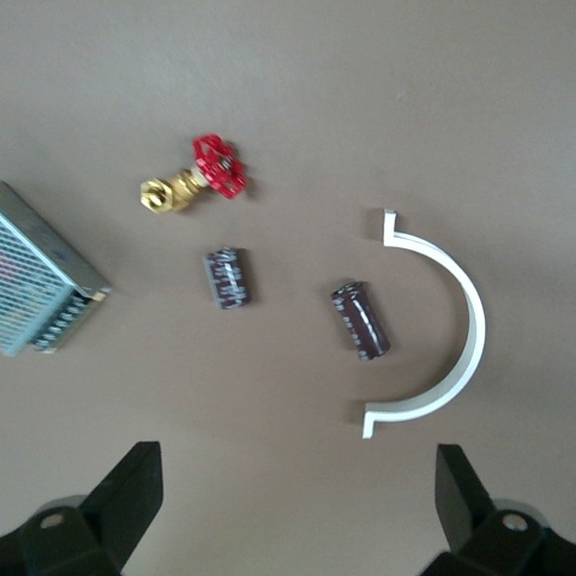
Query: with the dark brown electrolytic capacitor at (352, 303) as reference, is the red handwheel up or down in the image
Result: up
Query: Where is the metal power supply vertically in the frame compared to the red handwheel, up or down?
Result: down
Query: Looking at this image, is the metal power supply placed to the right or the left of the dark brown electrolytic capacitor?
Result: left
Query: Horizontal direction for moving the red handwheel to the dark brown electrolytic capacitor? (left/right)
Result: right
